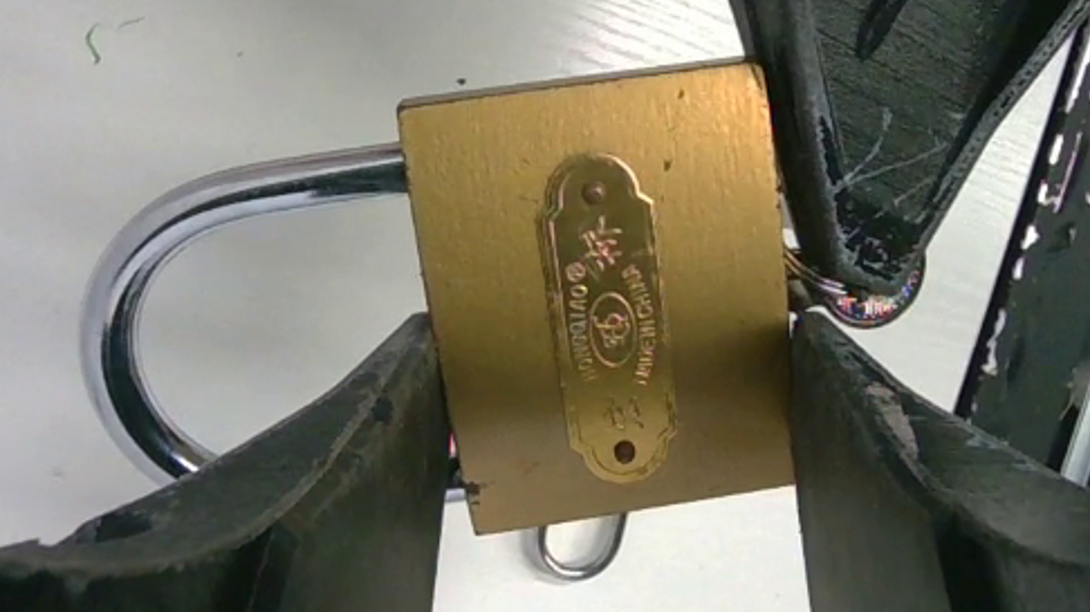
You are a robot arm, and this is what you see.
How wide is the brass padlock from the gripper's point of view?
4.9 centimetres
